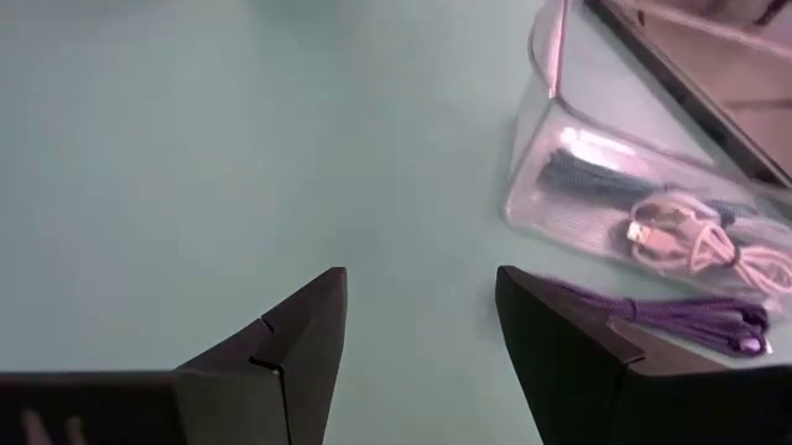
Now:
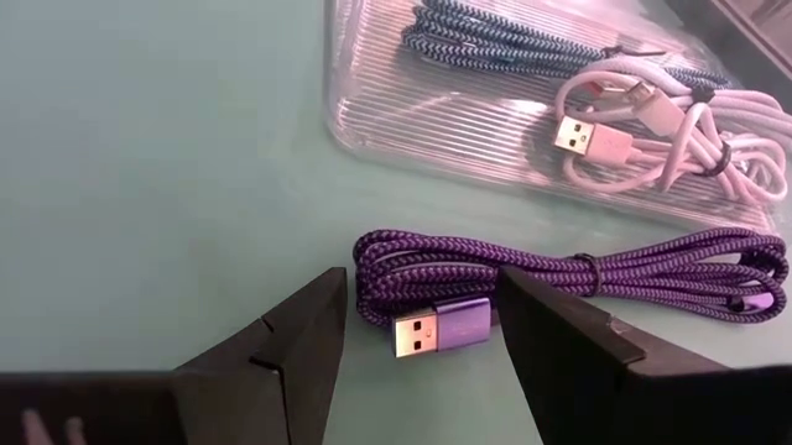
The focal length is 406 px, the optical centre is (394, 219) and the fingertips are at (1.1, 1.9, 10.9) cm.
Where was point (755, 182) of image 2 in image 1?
[770, 278]
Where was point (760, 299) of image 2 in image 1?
[751, 344]
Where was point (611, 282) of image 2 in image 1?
[646, 316]
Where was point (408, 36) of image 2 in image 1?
[545, 168]
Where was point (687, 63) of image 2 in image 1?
[734, 199]
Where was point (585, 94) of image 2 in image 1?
[649, 211]
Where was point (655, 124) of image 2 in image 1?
[688, 232]
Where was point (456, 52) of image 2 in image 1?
[572, 180]
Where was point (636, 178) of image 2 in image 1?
[675, 261]
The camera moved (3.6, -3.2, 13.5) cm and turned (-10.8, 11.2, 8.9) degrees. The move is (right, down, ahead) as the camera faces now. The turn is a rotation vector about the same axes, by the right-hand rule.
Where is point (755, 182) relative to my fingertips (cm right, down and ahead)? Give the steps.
In image 1: (770, 278)
Lens distortion: small
With the camera's turn undone = (770, 278) rotated by (10.8, -11.2, -8.9) degrees = (643, 153)
Parallax in x = 643 − 755 = -112 px
Pixels from centre = 643 − 394 = 249 px
Depth = (focal length × move right − pixels from centre × move ahead) / parallax = (406 × 3.6 − 249 × 13.5) / (-112) = (1461.6 − 3361.5) / (-112) = -1899.9 / (-112) = 17.0 cm
Right of the camera ≈ 15.4 cm
Down from the camera ≈ -1.6 cm
Offset = (right, down, depth) − fingertips = (15.4, -1.6, 17.0) − (1.1, 1.9, 10.9) = (14.3, -3.5, 6.1) cm
If I closed now, would that point be between the fingertips? no
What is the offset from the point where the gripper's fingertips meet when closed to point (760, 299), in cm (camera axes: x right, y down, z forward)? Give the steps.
In image 1: (751, 344)
Lens distortion: small
With the camera's turn undone = (751, 344) rotated by (10.8, -11.2, -8.9) degrees = (630, 211)
Parallax in x = 630 − 760 = -130 px
Pixels from centre = 630 − 394 = 236 px
Depth = (focal length × move right − pixels from centre × move ahead) / parallax = (406 × 3.6 − 236 × 13.5) / (-130) = (1461.6 − 3186) / (-130) = -1724.4 / (-130) = 13.3 cm
Right of the camera ≈ 12.2 cm
Down from the camera ≈ 2.7 cm
Offset = (right, down, depth) − fingertips = (12.2, 2.7, 13.3) − (1.1, 1.9, 10.9) = (11.1, 0.8, 2.4) cm
If I closed now, would that point be between the fingertips? no
